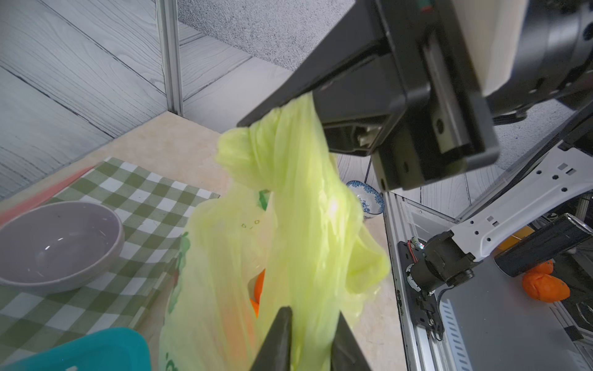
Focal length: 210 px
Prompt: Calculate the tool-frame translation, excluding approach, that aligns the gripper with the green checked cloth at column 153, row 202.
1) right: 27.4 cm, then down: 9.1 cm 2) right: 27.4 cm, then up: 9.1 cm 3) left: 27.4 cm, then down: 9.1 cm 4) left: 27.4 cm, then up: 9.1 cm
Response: 3)

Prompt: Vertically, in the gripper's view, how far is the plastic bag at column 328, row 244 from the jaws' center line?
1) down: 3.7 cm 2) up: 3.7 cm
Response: 2)

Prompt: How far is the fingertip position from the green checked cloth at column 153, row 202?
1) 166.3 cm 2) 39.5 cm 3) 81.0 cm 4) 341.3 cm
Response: 2)

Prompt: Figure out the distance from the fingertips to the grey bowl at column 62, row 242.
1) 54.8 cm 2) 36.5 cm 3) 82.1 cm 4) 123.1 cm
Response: 2)

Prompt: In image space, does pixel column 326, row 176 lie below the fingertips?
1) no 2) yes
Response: 1)

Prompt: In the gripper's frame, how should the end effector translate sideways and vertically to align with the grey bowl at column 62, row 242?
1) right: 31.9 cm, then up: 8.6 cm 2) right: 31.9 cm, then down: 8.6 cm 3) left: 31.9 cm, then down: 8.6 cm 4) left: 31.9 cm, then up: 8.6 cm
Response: 3)

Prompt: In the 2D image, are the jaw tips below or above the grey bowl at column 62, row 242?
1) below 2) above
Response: 1)

